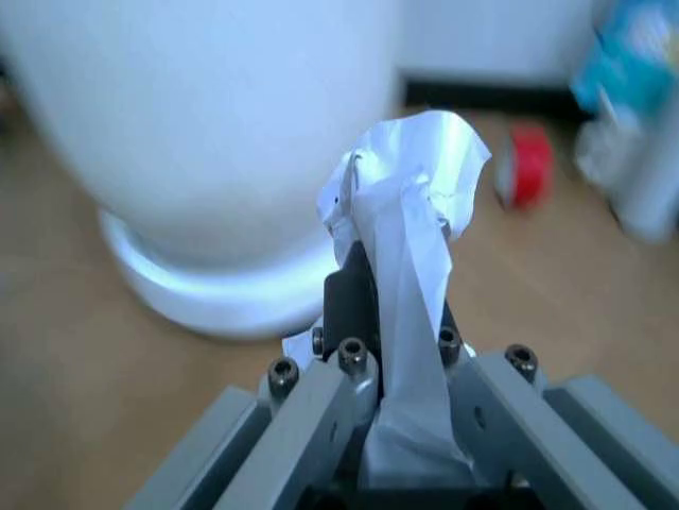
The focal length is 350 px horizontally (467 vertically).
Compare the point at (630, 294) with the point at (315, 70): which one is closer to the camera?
The point at (315, 70).
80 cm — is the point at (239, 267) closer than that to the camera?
Yes.
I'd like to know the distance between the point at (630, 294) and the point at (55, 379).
Roughly 79.1 cm.
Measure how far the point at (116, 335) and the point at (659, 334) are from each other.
Roughly 73.6 cm.
